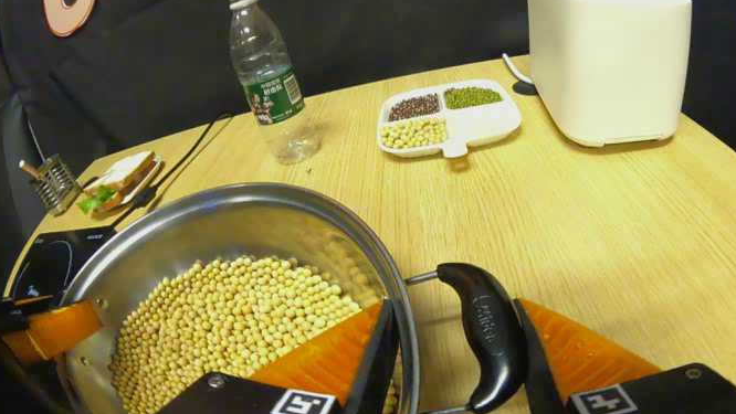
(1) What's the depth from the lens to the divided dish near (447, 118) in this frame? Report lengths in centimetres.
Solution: 34.0 centimetres.
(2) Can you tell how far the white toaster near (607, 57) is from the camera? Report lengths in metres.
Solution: 0.186 metres.
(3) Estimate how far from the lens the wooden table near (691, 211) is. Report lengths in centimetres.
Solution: 17.3 centimetres.
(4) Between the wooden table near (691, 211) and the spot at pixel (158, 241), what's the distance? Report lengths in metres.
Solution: 0.398 metres.
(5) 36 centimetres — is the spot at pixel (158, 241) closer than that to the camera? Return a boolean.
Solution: True
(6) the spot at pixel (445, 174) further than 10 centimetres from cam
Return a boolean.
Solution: True
